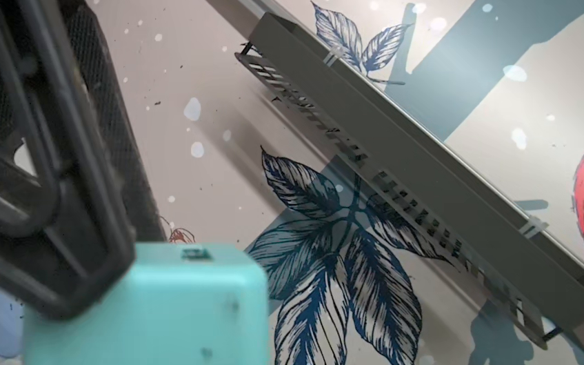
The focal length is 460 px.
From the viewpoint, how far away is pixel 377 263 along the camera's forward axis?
0.67 m

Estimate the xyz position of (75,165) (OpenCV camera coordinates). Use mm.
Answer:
(-31, -2, 62)

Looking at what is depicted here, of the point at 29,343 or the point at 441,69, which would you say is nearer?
the point at 29,343

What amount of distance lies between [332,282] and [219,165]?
21.7cm

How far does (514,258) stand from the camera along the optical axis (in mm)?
492

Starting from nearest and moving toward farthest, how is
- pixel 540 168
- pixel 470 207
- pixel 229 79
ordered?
pixel 470 207 → pixel 540 168 → pixel 229 79

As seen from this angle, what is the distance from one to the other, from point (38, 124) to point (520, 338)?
2.195ft

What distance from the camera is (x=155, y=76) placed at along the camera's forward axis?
73.0cm

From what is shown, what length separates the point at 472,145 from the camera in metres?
0.67

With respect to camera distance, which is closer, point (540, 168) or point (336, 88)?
point (336, 88)

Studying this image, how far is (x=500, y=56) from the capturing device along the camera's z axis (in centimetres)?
67.8

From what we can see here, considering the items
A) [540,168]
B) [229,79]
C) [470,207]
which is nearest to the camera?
[470,207]

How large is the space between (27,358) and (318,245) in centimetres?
62.4

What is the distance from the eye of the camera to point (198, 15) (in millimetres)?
731

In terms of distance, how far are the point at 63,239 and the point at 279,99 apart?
0.66 meters

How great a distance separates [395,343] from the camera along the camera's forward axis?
26.02 inches

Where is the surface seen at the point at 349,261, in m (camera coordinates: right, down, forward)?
(0.064, 0.095, 0.676)

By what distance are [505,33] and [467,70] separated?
5.9 centimetres

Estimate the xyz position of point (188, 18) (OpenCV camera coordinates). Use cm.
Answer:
(-16.7, -25.2, 73.2)

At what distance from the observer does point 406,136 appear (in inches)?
19.98

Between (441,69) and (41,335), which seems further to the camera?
(441,69)

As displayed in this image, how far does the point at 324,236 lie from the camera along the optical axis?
0.68 m

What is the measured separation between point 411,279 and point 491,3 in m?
0.34
